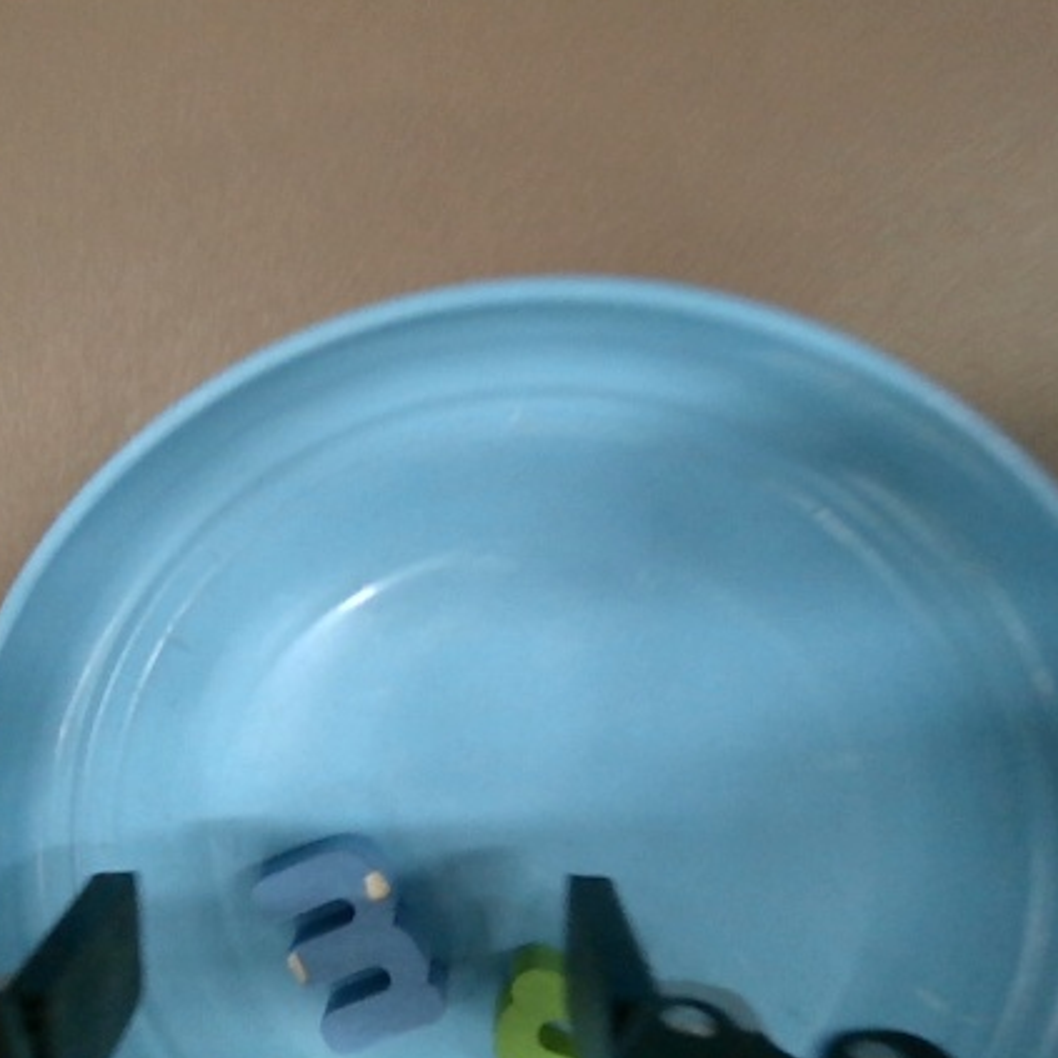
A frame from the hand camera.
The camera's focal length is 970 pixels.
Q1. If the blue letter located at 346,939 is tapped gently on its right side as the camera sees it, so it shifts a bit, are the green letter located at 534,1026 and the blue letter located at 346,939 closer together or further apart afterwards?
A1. further apart

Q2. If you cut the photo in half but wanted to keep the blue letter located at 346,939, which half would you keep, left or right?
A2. left

